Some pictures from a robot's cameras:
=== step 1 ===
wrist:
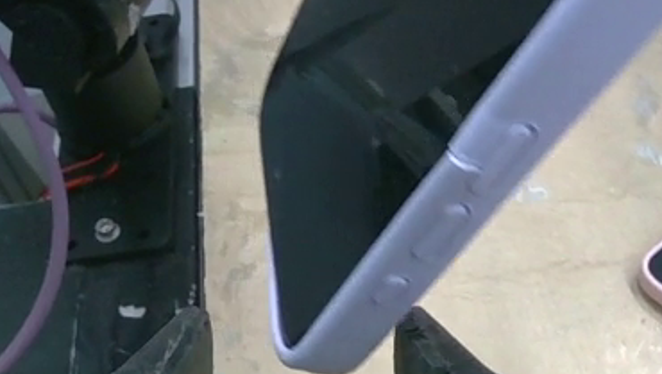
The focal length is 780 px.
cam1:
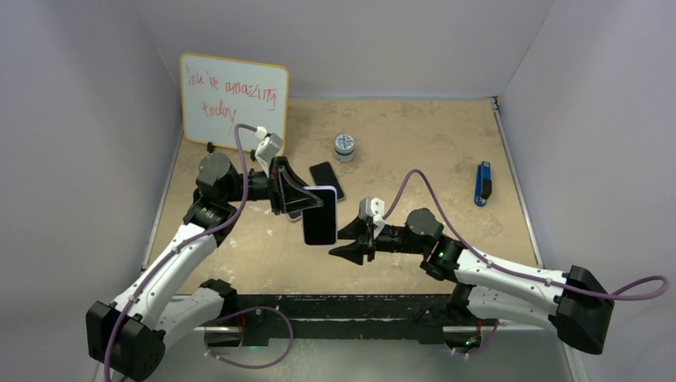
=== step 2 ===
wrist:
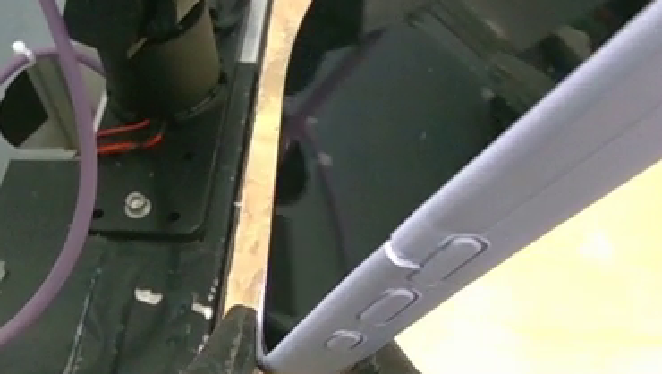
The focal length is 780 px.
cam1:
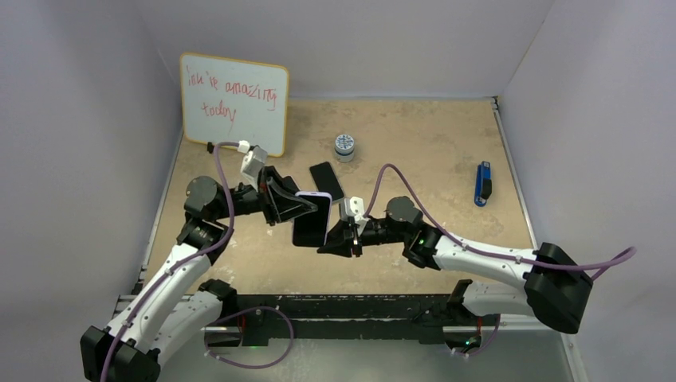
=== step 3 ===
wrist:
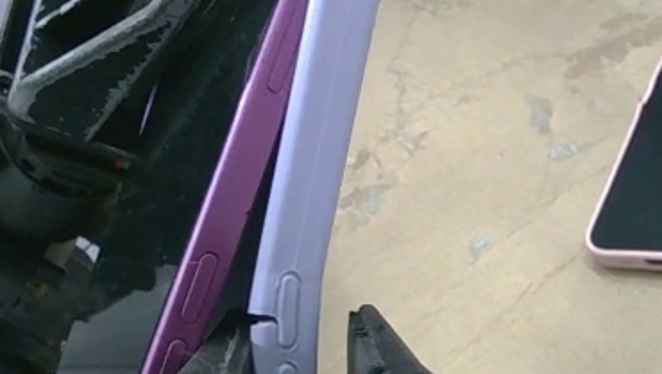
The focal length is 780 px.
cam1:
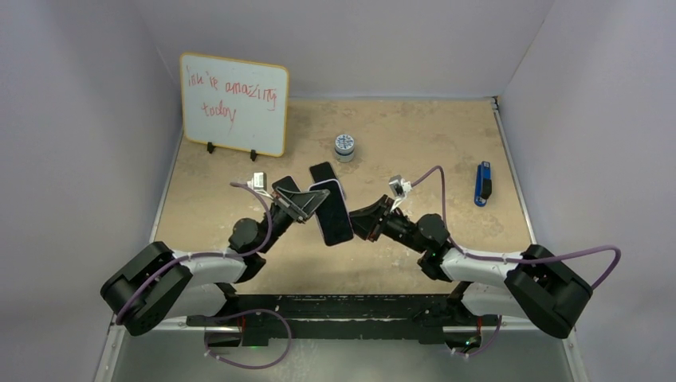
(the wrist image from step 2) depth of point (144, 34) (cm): 36.4
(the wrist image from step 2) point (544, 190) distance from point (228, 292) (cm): 31.9
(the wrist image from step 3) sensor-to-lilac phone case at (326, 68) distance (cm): 12.4
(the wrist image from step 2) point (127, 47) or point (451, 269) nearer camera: point (451, 269)
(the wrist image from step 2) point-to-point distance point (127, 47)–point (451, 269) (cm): 31.3
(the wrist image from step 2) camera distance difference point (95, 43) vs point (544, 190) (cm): 30.1
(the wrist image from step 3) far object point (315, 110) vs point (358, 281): point (358, 281)
